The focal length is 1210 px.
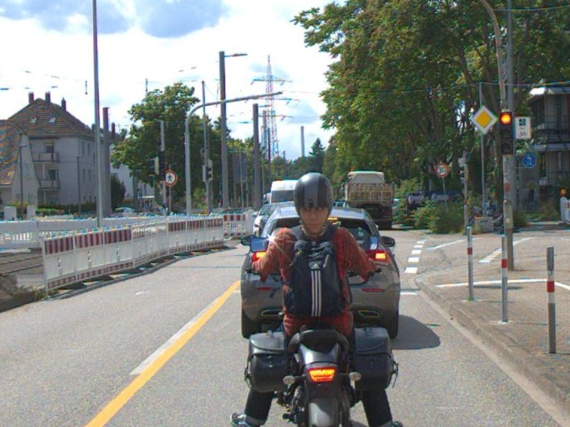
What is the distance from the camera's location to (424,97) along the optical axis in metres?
77.5

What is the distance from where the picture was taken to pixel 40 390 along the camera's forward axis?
1027 centimetres

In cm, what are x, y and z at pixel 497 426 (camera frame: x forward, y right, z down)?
(817, 144, 138)

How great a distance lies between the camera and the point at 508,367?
437 inches

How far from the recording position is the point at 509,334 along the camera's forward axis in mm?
12929

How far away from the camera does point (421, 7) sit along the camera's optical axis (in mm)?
54125

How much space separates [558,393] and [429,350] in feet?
10.6

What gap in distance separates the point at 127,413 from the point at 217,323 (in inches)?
256

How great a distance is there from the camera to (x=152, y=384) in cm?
1023

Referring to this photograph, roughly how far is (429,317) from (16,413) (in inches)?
318

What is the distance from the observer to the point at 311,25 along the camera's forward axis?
7605 centimetres

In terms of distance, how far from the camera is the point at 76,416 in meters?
8.73

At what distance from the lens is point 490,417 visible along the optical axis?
27.8ft

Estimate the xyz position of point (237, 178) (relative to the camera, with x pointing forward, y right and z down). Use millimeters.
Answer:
(56151, -2177, -1554)

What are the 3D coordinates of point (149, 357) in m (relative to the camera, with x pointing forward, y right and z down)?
(11.95, -1.31, 1.34)
